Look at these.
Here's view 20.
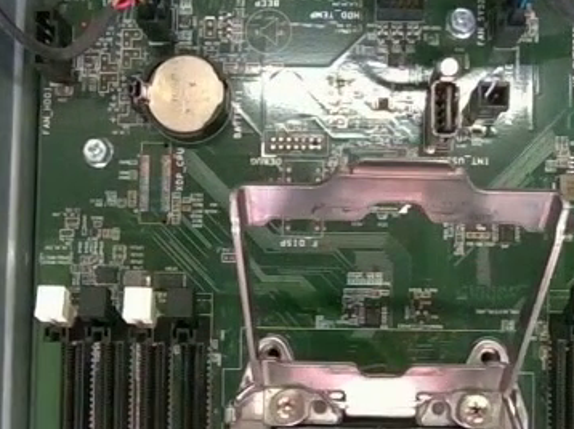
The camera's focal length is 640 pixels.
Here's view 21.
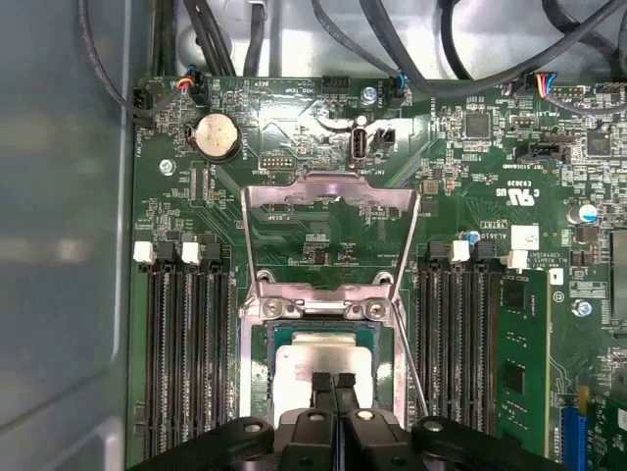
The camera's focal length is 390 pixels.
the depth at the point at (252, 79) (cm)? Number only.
18

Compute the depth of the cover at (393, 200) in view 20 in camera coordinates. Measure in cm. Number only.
16

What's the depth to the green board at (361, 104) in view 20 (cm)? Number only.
17

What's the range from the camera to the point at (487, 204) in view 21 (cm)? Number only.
18

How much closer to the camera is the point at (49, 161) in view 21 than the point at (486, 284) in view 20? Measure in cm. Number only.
3

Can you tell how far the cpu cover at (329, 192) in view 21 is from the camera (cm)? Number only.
17

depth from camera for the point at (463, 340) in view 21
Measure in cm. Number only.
18

